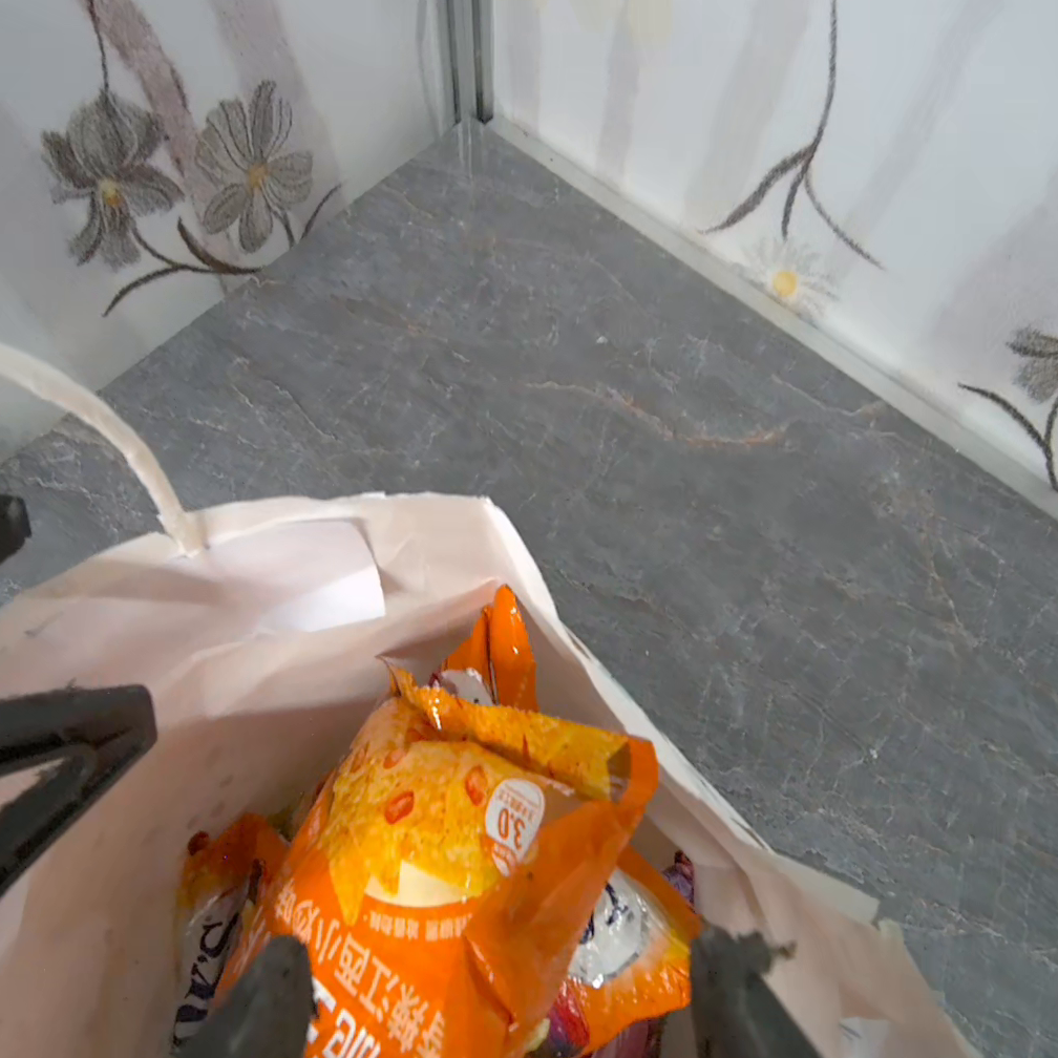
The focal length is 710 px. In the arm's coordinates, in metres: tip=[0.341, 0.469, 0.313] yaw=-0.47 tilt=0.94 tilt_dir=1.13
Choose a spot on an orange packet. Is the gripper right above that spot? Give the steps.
Orange packet: at (449, 864)
Where the gripper would land: (498, 970)
Offset right in the picture ≈ -0.011 m
Offset up in the picture ≈ 0.019 m
Picture right, in the arm's axes = (cos(yaw), sin(yaw)) = (cos(-0.47), sin(-0.47)) = (0.892, -0.453)
Picture up, in the arm's axes = (-sin(yaw), cos(yaw)) = (0.453, 0.892)
Move = offset right · picture right + offset up · picture up = -0.011 · (0.892, -0.453) + 0.019 · (0.453, 0.892) = (-0.001, 0.022) m
Goal = tip + move = (0.341, 0.469) + (-0.001, 0.022) = (0.340, 0.491) m
Distance to move = √((-0.001)² + 0.022²) = 0.022 m
Lined up (within 0.02 m)? 0.022 ≥ 0.02, so no
